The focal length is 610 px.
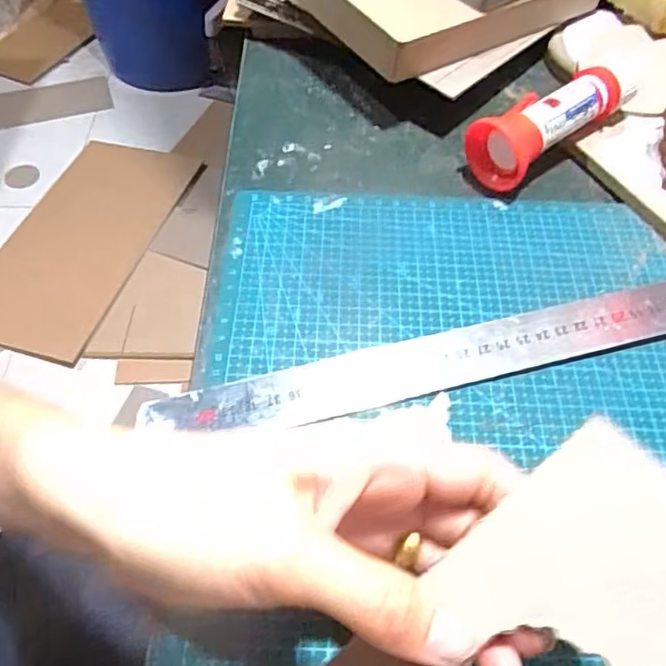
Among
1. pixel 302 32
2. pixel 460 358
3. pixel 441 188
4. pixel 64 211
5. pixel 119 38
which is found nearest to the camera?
pixel 460 358

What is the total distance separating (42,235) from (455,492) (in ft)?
4.83

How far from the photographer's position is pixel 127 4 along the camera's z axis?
1473mm

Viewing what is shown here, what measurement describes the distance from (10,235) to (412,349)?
139.6 cm

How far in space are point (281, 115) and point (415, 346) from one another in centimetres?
19.3

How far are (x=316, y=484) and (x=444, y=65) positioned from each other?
0.944 ft

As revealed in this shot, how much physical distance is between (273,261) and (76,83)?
1.68 metres

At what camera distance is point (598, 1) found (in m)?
0.42

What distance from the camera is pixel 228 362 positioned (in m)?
0.28

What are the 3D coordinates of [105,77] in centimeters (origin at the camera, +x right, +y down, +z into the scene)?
(-63.4, -71.3, 168.7)

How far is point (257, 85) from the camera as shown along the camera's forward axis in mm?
402

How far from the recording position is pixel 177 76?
1.64 meters

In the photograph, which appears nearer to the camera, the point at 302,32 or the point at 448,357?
the point at 448,357

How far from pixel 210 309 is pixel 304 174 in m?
0.11

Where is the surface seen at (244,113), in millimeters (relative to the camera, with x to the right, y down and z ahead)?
(-56, -139, 382)

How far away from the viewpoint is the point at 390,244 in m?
0.32

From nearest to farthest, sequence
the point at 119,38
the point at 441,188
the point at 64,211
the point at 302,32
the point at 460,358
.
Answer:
the point at 460,358 < the point at 441,188 < the point at 302,32 < the point at 64,211 < the point at 119,38

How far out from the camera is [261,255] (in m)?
0.31

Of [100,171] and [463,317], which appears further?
[100,171]

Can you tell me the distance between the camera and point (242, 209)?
33.3 centimetres

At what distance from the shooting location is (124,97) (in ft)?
5.32

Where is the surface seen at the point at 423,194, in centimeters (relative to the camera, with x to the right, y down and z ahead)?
(5.1, -7.8, 34.2)
